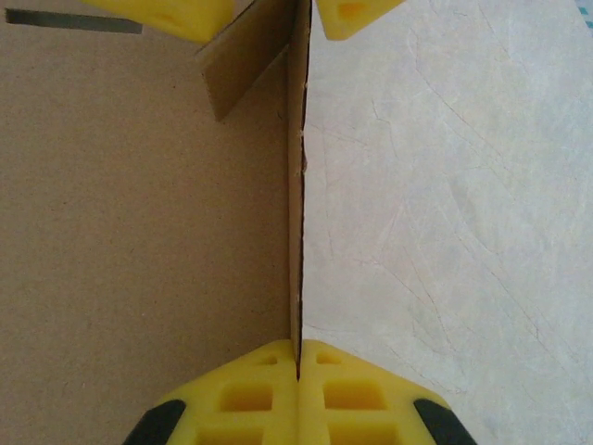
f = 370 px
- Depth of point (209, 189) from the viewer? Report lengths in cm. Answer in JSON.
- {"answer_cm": 13.0}
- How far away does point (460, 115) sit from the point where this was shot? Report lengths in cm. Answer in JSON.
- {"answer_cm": 20.2}
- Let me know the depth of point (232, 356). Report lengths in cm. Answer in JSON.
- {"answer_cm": 12.5}
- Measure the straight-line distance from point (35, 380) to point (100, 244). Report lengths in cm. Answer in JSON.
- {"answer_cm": 4.6}
